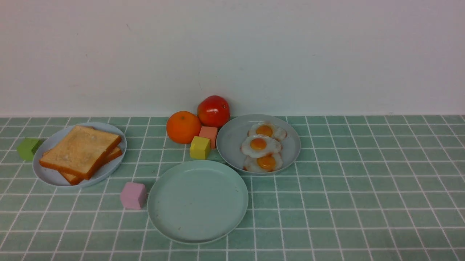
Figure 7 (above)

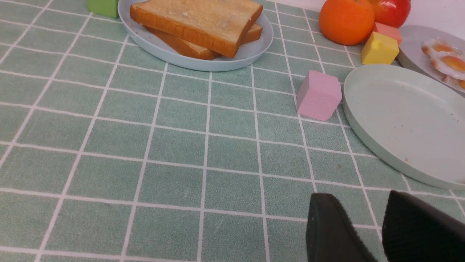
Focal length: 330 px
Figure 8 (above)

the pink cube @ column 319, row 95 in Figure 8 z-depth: 322 mm
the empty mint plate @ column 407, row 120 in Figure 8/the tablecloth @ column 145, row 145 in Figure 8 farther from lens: the empty mint plate
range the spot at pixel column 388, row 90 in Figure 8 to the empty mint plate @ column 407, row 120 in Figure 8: 53 mm
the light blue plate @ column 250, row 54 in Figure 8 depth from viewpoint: 388 mm
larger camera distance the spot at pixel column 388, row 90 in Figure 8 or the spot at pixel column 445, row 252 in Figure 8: the spot at pixel column 388, row 90 in Figure 8
